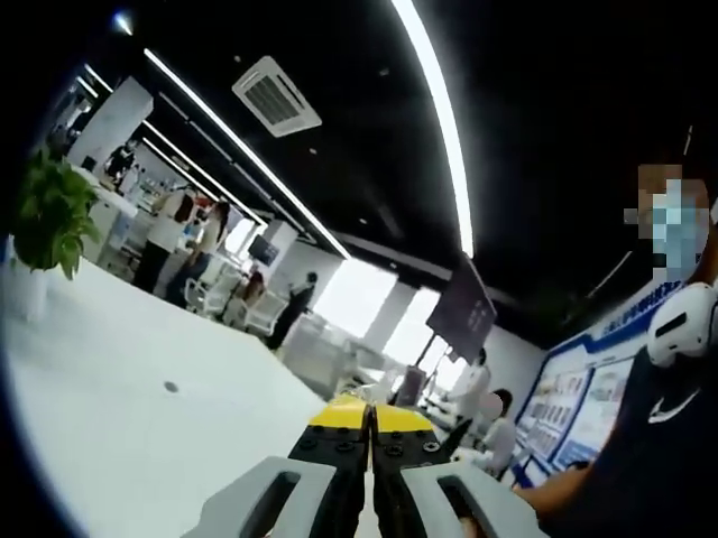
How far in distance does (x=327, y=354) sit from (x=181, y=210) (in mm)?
2078

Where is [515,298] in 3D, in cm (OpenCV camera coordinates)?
(244.7, 11.2, 350.2)

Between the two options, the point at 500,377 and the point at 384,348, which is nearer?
the point at 500,377

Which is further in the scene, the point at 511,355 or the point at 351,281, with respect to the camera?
the point at 351,281

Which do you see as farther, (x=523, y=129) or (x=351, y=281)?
(x=351, y=281)

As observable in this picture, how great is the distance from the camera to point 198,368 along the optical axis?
1.785 ft

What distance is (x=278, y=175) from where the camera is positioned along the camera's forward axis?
141.45 inches

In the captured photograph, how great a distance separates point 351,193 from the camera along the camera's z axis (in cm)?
326.2

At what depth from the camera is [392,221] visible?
11.498 ft

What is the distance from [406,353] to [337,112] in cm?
437.1

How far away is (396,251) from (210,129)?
177.61 inches

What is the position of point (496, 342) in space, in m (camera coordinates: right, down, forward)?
(2.485, 0.999, 4.182)

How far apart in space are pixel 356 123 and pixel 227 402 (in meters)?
2.45

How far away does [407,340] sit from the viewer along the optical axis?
4899 millimetres

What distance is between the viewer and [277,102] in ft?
5.21

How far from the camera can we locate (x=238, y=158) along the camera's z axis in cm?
374.2

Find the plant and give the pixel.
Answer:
[51,219]

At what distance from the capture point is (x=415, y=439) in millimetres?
67
